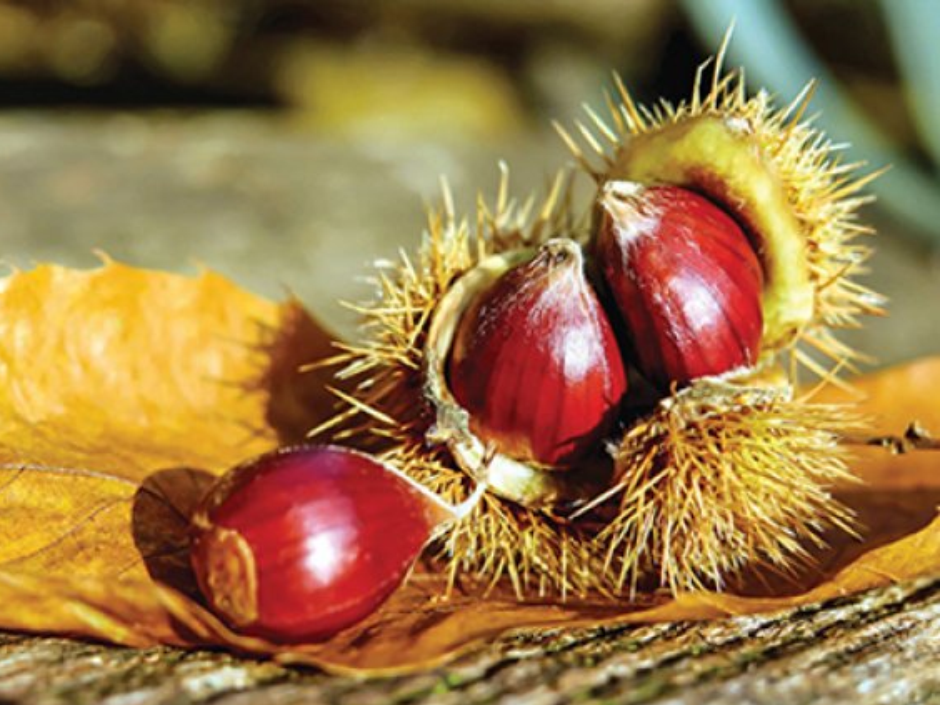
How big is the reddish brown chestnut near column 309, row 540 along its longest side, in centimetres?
3.2
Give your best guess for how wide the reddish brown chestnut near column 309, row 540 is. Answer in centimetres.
2.1
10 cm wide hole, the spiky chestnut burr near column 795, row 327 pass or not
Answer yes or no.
yes
